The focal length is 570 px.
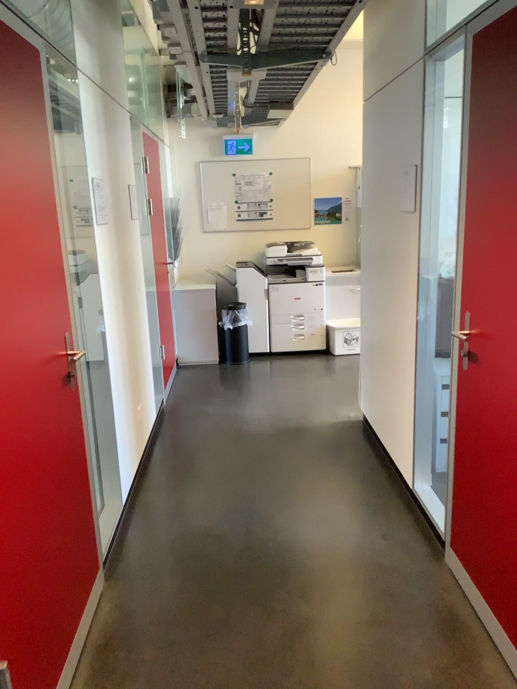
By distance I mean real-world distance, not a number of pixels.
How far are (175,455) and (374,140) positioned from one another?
7.35ft

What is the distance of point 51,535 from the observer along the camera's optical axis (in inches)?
71.6

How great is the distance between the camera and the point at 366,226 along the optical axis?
3.28m

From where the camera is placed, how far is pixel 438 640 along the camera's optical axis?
2.06 metres

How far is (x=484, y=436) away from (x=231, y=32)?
7.15 feet

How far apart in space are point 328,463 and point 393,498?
1.76 ft

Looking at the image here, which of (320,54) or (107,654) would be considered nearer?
(107,654)

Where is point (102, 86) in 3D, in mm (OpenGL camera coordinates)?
(-761, 1232, -2801)

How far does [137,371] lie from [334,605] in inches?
71.6

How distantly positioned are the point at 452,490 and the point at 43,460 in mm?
1531

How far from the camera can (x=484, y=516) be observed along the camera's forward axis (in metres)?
2.07

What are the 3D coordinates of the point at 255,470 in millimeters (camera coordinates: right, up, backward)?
(-9, -804, -3418)

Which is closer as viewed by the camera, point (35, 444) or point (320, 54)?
point (35, 444)

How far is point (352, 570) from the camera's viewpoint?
2.46 m

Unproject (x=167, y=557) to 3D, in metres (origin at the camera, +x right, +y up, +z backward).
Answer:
(-0.41, -1.00, -2.60)

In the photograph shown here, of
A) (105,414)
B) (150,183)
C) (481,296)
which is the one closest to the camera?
(481,296)

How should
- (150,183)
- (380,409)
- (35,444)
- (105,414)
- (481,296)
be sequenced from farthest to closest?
(150,183) > (380,409) > (105,414) > (481,296) > (35,444)

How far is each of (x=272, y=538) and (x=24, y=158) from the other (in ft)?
6.46

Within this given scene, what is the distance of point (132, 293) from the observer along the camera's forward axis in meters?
3.39

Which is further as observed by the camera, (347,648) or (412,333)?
(412,333)

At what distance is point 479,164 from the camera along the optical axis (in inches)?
76.3

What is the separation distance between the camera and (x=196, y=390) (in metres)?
4.93

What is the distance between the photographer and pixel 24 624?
157 centimetres
